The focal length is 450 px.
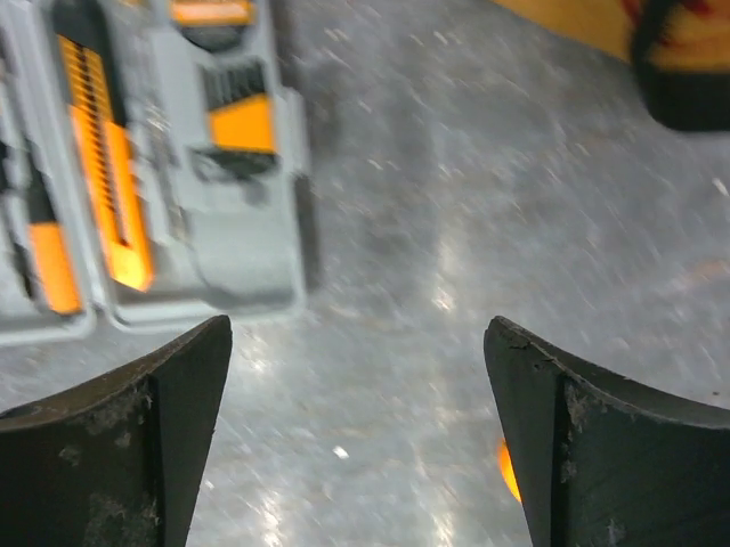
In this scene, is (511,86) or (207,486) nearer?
(511,86)

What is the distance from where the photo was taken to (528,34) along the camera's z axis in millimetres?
245

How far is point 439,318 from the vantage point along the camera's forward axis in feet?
0.930

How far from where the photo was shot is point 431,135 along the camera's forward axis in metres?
0.259

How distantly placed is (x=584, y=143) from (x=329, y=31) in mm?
159

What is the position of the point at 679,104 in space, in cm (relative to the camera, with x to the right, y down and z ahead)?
(14.3, -7.8, 20.0)

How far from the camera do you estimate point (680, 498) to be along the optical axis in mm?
62

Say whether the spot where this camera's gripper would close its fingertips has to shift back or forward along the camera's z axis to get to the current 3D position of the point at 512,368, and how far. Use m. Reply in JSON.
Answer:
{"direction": "back", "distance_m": 0.025}

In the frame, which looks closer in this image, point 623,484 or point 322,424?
point 623,484

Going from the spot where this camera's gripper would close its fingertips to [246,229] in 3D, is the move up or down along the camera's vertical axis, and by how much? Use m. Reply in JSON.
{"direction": "up", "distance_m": 0.045}

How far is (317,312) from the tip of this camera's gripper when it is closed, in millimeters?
139

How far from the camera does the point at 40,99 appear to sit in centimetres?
23.9

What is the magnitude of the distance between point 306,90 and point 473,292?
0.156 m

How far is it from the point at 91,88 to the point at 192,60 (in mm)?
56

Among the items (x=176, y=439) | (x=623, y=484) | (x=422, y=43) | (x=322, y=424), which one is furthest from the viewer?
(x=322, y=424)

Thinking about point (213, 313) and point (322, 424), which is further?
point (322, 424)

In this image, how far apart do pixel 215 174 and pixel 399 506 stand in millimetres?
255

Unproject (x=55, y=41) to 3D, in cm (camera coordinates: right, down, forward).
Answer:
(-16.1, -12.3, 23.2)

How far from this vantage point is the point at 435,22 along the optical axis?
9.65 inches

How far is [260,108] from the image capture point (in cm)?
24.1

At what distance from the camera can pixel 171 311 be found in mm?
266

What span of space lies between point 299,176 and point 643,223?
0.684ft

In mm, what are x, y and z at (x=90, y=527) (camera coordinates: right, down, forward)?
(-46, 42, 74)

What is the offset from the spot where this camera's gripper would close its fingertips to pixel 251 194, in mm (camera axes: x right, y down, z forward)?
(-61, -63, 103)

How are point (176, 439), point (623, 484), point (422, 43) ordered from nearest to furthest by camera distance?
point (623, 484)
point (176, 439)
point (422, 43)

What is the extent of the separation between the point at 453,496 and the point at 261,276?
0.203 m

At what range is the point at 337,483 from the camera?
313 millimetres
